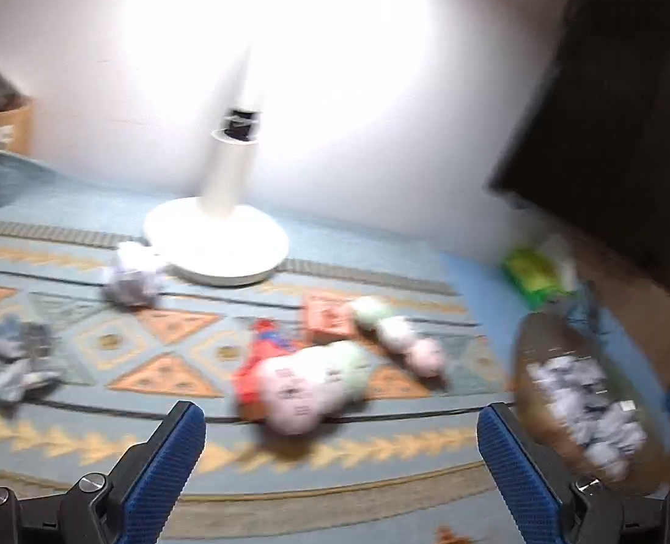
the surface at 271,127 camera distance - 43.2 cm.
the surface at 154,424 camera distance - 21.5 cm.
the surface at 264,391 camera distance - 22.8 cm.
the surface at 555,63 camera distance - 34.4 cm.
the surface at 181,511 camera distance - 17.6 cm.
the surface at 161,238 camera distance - 35.0 cm.
